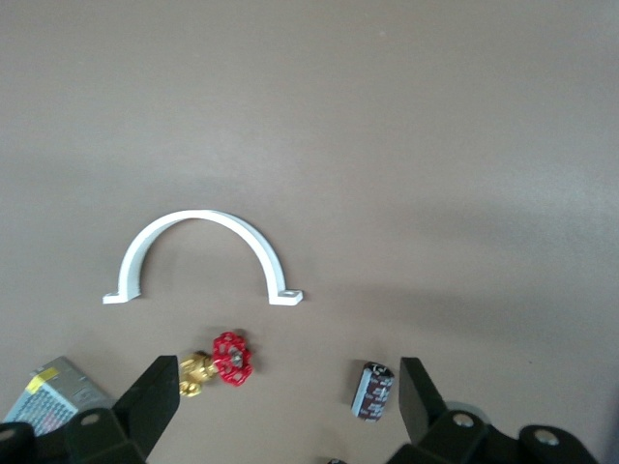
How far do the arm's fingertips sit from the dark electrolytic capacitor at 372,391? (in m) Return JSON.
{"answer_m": 0.210}
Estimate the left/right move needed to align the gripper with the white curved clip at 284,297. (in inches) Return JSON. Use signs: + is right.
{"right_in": -0.6}
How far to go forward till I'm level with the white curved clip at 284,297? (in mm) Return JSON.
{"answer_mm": 188}
